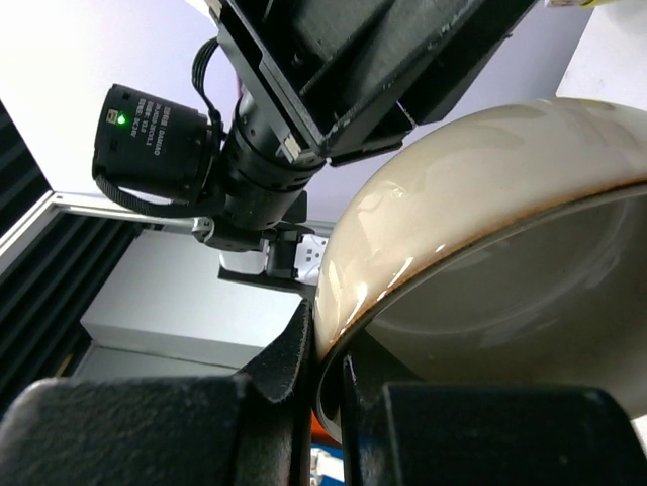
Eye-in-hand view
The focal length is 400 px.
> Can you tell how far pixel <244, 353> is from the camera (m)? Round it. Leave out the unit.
2.84
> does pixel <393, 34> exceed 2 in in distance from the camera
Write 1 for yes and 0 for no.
1
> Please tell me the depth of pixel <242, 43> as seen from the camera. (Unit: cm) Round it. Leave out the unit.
17
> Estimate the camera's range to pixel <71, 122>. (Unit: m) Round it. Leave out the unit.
0.73
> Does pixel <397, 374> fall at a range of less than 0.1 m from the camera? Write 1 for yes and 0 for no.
1
